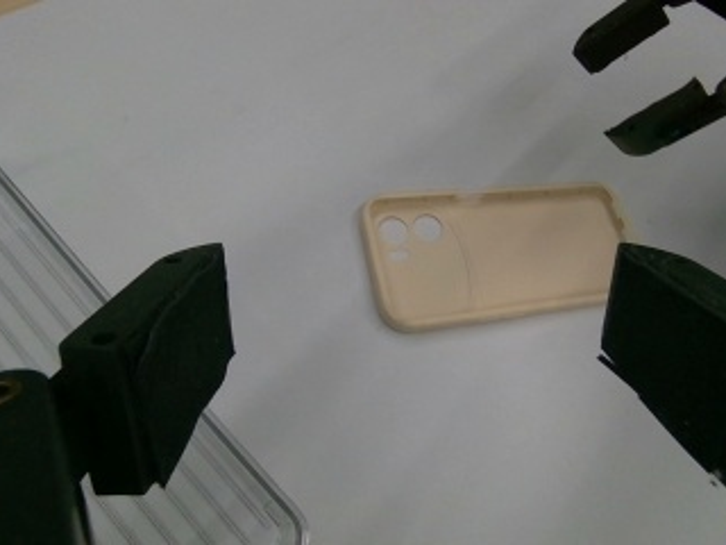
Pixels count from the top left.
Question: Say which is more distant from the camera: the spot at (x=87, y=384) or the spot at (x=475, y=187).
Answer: spot at (x=475, y=187)

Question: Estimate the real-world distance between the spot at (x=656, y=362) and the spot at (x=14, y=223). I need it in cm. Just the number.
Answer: 27.8

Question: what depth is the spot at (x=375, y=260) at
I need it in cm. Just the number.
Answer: 26.5

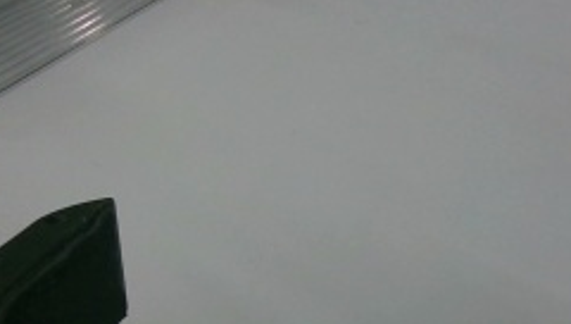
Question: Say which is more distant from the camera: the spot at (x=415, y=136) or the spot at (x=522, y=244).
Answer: spot at (x=415, y=136)

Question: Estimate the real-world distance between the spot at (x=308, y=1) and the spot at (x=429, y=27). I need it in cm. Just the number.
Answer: 7.8

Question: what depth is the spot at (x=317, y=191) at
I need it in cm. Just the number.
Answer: 20.6

